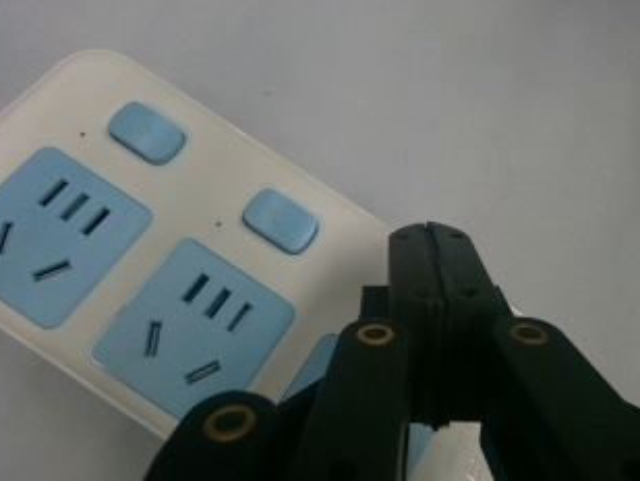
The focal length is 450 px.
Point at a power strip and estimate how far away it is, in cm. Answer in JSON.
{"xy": [168, 260], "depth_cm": 10.9}
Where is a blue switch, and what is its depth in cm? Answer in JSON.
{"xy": [143, 131], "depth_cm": 11.7}
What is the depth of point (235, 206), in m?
0.116
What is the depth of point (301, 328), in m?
0.109
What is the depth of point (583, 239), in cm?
16.2
